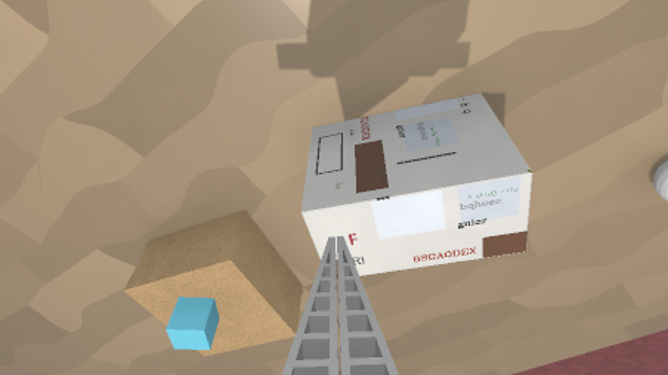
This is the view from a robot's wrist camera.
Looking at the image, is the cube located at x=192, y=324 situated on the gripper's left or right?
left
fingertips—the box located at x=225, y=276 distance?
16.8 cm
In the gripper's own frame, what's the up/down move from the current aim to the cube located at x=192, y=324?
down 12.7 cm
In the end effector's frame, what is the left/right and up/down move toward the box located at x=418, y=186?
right 4.7 cm, up 1.5 cm
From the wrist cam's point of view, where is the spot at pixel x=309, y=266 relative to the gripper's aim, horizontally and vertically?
left 2.6 cm, down 13.0 cm
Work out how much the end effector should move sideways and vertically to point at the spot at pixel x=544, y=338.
right 26.7 cm, down 26.4 cm
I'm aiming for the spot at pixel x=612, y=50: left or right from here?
right
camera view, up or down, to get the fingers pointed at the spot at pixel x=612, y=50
up
